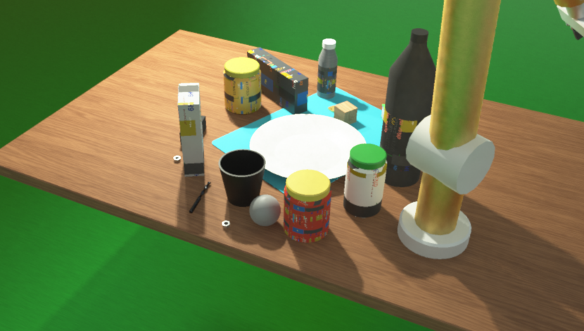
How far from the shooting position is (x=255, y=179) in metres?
1.126

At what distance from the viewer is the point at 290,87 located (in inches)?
55.20

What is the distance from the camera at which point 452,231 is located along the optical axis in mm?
1074

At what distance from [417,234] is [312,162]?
0.303m

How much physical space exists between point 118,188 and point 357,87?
2.152 ft

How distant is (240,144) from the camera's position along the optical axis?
1.333 m

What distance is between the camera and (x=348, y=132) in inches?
53.08

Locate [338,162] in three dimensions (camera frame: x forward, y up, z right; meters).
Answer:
(1.282, 0.007, 0.096)

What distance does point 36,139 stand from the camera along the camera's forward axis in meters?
1.334

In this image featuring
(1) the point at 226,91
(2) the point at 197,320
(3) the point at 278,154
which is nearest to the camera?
(3) the point at 278,154

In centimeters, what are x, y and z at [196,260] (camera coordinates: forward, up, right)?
(203.1, -31.3, -31.3)

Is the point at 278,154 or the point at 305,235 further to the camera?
the point at 278,154

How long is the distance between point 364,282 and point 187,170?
42.9 cm

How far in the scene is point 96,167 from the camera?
125.7 cm

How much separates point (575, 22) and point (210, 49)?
93.9cm

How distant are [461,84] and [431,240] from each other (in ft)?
0.975

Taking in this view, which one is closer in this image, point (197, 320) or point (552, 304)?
point (552, 304)

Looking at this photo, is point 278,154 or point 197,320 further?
point 197,320

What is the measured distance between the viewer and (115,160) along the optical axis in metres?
1.278

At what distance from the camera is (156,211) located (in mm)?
1153

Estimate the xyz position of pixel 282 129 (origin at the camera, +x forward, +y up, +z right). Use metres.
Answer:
(1.363, 0.078, -0.021)

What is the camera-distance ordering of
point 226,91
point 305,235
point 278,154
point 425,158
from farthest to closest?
1. point 226,91
2. point 278,154
3. point 305,235
4. point 425,158

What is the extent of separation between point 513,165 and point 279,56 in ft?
2.281
